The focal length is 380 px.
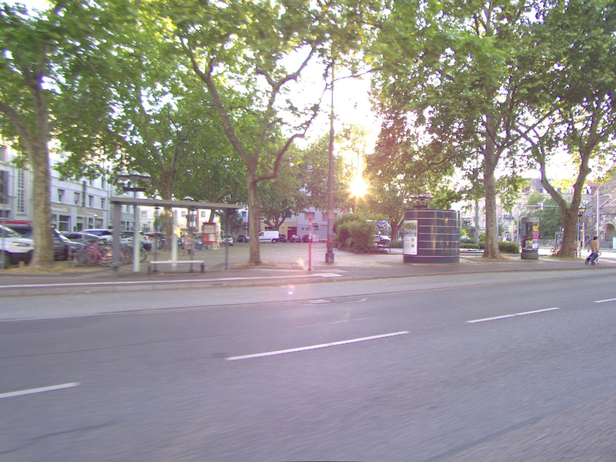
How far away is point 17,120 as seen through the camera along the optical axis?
13926 millimetres

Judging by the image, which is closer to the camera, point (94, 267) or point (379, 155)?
point (94, 267)

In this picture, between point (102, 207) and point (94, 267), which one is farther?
point (102, 207)

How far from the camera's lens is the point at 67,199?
5080 centimetres

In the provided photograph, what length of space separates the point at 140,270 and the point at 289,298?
22.8 feet

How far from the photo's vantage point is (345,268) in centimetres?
1578

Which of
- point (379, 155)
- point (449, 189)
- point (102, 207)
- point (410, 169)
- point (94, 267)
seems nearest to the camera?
point (94, 267)

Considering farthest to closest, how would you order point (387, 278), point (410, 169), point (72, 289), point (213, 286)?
point (410, 169)
point (387, 278)
point (213, 286)
point (72, 289)

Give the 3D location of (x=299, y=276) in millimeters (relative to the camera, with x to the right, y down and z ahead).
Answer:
(-282, 1551, 13563)

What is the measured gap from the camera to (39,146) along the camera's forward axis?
1404 cm

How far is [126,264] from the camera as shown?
654 inches

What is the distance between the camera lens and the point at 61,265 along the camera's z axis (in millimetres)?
14952

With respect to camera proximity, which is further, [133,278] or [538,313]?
[133,278]

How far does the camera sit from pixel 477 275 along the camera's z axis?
15.2 m

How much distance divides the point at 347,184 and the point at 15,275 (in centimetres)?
5475

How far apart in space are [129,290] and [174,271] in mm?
3308

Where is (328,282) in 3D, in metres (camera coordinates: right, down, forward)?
(0.69, 1.67, 12.69)

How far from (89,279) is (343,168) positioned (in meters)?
57.7

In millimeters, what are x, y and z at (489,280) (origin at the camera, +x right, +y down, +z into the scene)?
(6836, 1771, 13957)

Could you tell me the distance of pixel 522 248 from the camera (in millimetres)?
25616

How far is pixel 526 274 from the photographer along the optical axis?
1566 cm

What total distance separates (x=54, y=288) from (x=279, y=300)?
19.1ft

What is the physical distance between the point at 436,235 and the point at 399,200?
43.2 m
